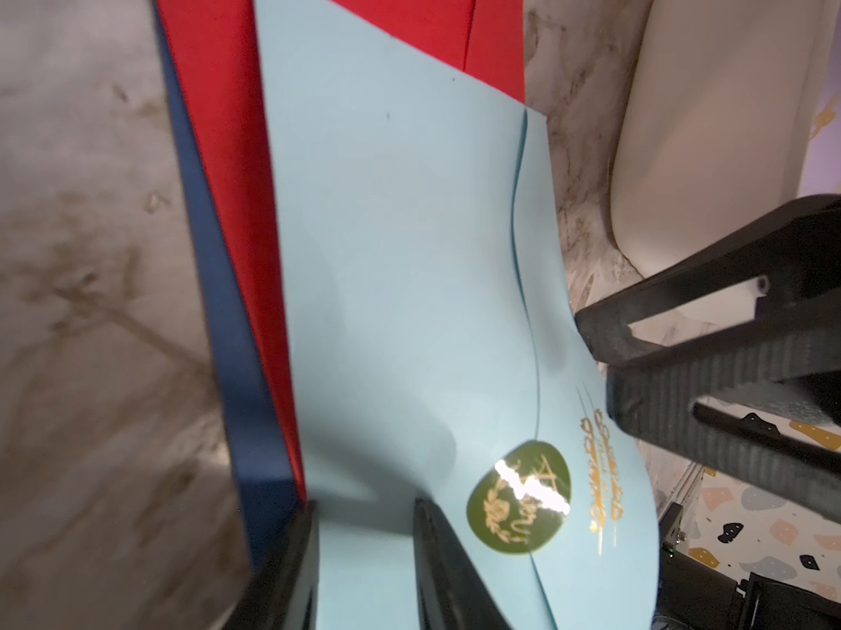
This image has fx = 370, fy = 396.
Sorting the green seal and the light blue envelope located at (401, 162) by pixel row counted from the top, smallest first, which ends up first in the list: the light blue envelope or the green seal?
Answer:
The light blue envelope.
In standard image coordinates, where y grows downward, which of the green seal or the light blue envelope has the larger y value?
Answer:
The green seal.
